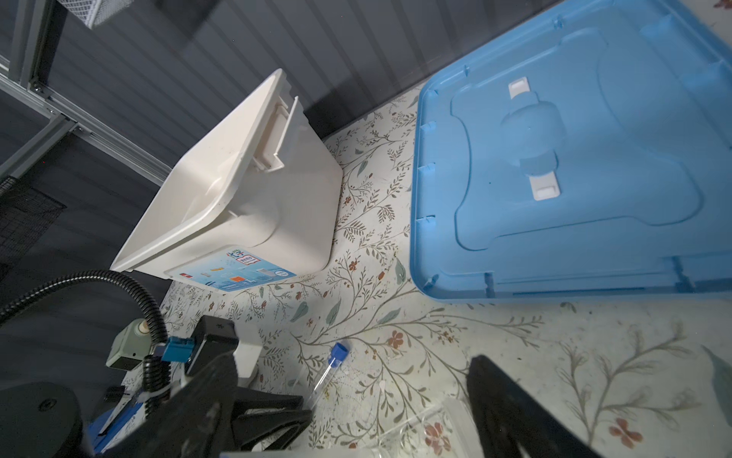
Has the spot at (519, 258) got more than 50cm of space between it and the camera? no
